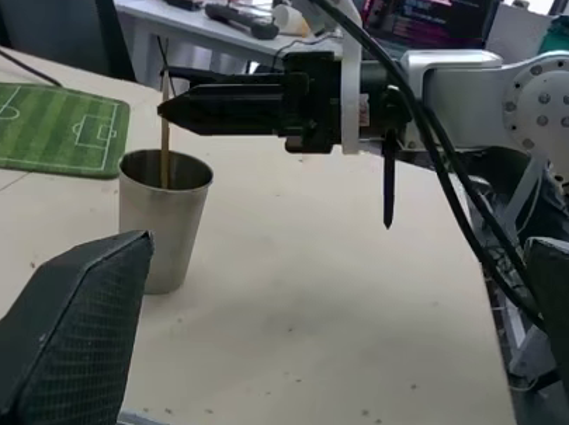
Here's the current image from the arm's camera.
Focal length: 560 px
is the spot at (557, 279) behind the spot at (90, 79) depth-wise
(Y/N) N
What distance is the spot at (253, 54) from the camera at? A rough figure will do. 52 in
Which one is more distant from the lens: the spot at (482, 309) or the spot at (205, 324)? The spot at (482, 309)
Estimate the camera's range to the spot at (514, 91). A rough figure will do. 12 in
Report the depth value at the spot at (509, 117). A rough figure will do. 12 in
